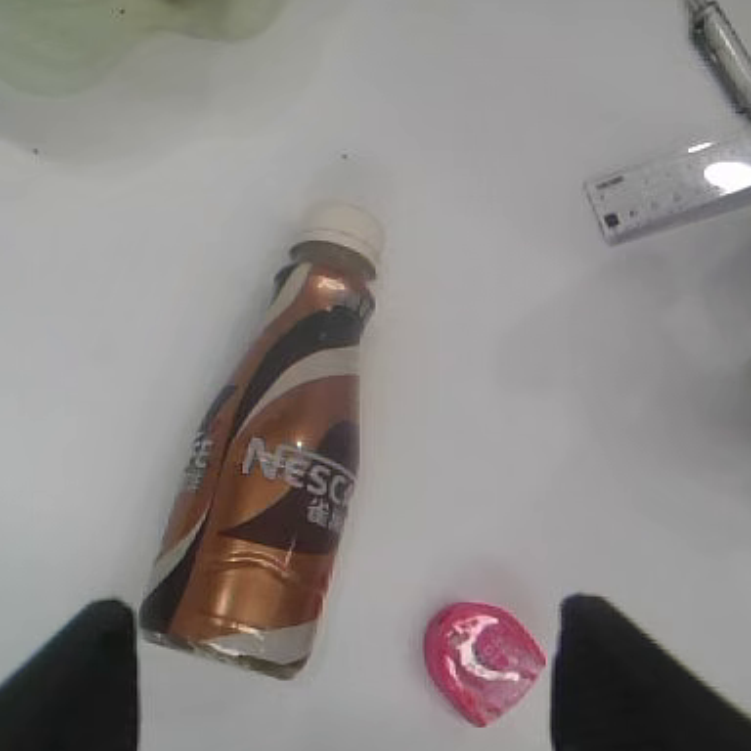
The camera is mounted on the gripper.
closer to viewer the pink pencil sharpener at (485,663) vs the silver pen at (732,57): pink pencil sharpener
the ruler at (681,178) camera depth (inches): 16.0
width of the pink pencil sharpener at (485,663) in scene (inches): 1.7
